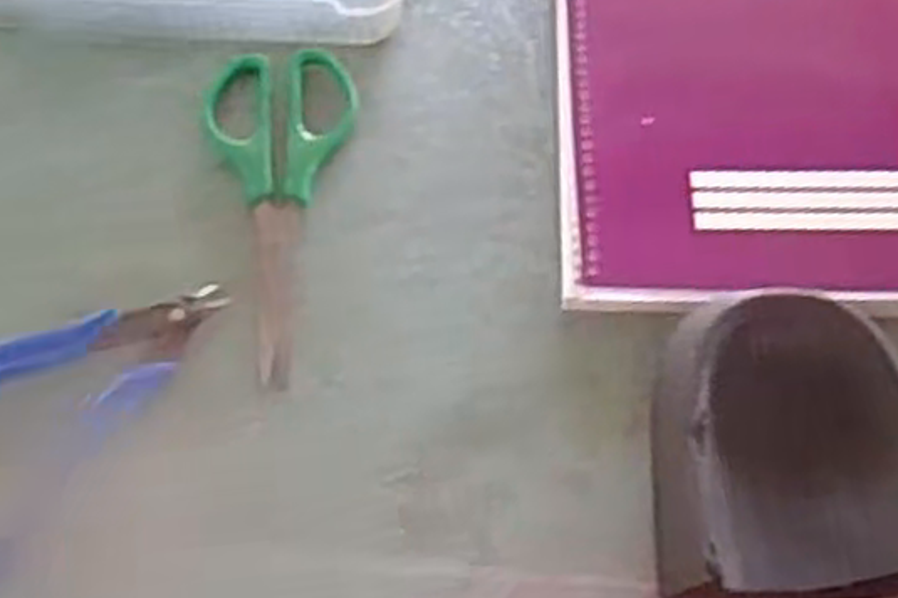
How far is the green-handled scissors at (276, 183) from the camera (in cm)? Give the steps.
Opposite edges: (344, 63), (259, 381)
True size across the view ≈ 12.4 cm
Size in the image = √((344 - 259)² + (381 - 63)²) = 329 px
Focal length ≈ 1220 px
Depth = focal length × true size / size in the image = 1220 × 12.4 / 329 = 46.0 cm
